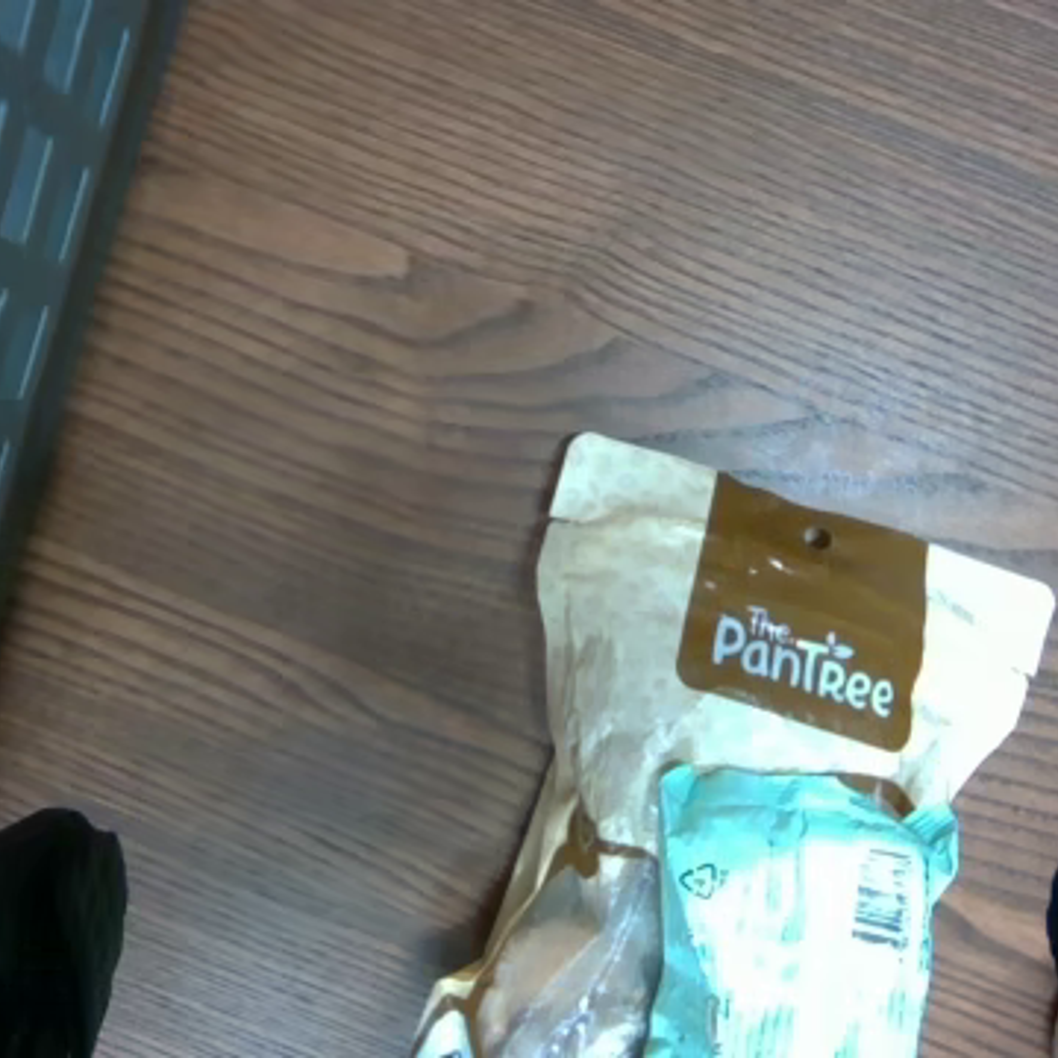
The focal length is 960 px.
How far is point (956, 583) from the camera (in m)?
0.283
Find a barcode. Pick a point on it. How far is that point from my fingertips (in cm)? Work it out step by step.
Where the fingertips would meet: at (557, 869), depth ~ 9.5 cm
Barcode: at (880, 909), depth ~ 23.6 cm
Forward = object depth - fingertip depth = 23.6 - 9.5 = 14.1 cm
Right of the fingertips ~ 7.9 cm
Down from the fingertips ~ 6.0 cm
Distance = sqrt(forward**2 + right**2 + down**2) = sqrt(14.1**2 + 7.9**2 + 6.0**2) = 17.2 cm
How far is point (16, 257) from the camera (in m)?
0.221
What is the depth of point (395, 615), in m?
0.291
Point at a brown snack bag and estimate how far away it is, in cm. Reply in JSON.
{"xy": [777, 642], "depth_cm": 25.8}
